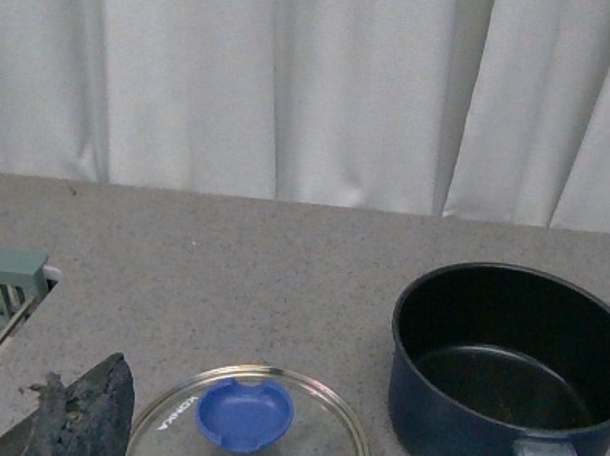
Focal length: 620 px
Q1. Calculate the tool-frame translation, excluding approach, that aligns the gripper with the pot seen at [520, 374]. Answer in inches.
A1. It's 5.7 inches right and 10.2 inches down in the gripper's frame.

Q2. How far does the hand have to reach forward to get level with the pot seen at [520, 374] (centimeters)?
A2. Estimated 30.8 centimeters.

